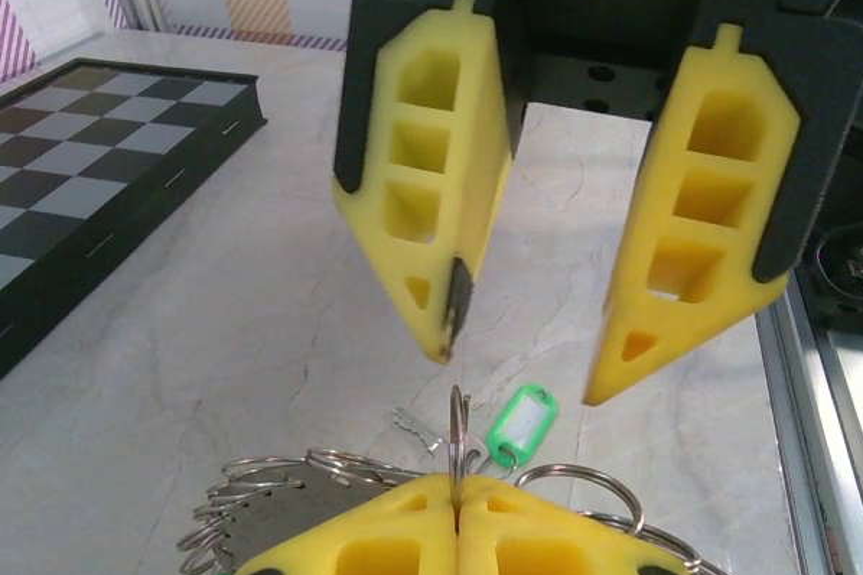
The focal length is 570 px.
[request] How far ahead of your fingertips is the black-and-white checkerboard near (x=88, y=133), counting only the way the gripper faces? Tell me briefly.
[reply] Looks like 35.0 centimetres.
[request] To center the gripper on the black-and-white checkerboard, go left or right? Tell me briefly.
[reply] Left.
